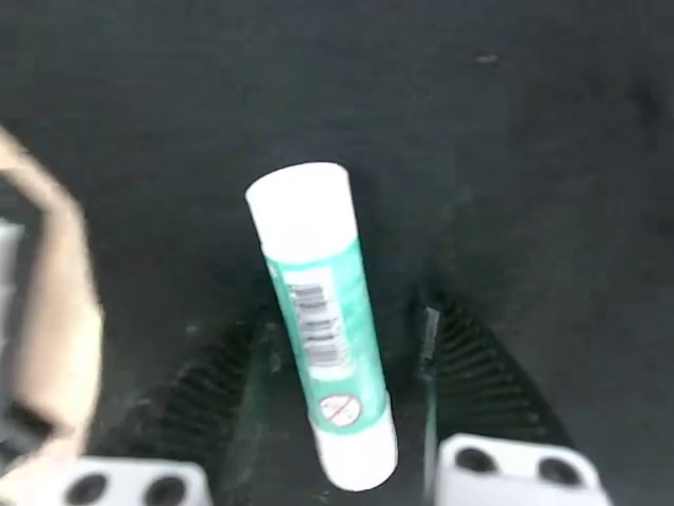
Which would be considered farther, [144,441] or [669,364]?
[669,364]

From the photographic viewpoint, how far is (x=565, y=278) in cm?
11.9

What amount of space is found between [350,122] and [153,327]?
0.073 m

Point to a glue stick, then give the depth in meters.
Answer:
[317, 317], 0.110 meters

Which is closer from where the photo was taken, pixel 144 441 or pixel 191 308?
pixel 144 441

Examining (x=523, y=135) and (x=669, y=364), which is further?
(x=669, y=364)

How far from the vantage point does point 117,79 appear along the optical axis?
9.1 cm

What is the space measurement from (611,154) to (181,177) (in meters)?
0.091

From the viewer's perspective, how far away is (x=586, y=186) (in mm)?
105

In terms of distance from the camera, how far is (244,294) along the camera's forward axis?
0.120 meters

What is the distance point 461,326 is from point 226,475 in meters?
0.060

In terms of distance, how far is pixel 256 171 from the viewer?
0.102 metres

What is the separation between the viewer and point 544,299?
122 millimetres

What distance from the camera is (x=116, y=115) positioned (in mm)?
95

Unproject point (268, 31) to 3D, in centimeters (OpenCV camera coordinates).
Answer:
(-1.1, -3.9, 8.5)

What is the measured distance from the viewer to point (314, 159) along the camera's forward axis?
0.101 metres

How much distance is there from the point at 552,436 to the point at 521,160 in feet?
0.177

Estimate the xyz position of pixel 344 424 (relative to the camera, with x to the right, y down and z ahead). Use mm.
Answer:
(4, 46, 127)
